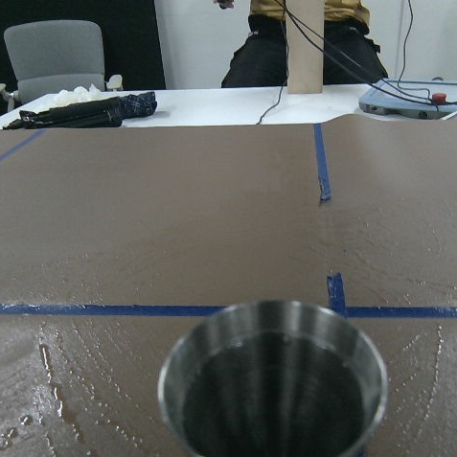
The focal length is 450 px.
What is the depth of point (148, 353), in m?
0.261
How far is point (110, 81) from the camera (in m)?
2.101
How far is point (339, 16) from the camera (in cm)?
146.9
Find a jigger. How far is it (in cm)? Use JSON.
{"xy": [273, 377], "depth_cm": 11.7}
